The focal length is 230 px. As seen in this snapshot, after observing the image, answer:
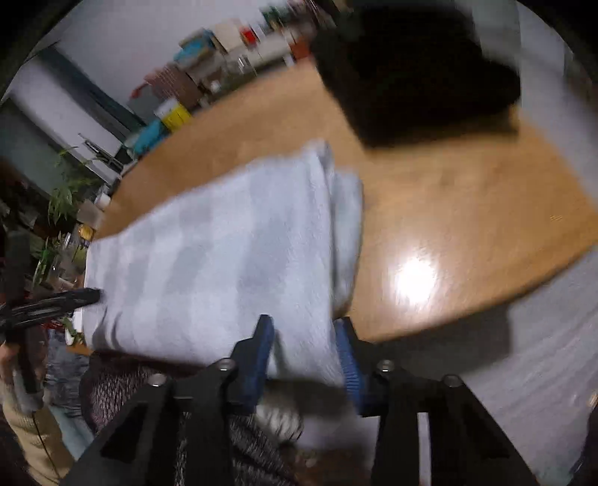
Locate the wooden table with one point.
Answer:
(415, 280)

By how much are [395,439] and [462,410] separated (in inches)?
1.09

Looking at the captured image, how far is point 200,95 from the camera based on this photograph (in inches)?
66.50

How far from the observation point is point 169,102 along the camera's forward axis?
1.558 m

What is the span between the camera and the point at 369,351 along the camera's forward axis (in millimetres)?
89

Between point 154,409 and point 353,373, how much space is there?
2.96 inches

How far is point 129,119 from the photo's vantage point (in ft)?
5.695

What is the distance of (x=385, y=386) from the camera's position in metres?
0.069

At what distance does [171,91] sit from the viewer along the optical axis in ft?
5.140

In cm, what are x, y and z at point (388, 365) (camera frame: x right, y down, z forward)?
(3.5, 4.2, 7.8)

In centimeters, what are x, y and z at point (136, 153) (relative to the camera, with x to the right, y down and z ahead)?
(-178.0, -115.0, 182.9)

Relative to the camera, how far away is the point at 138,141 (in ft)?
5.764

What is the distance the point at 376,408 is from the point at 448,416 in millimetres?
27

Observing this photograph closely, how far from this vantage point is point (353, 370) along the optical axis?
8.1 centimetres

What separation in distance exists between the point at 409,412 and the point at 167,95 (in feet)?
8.859
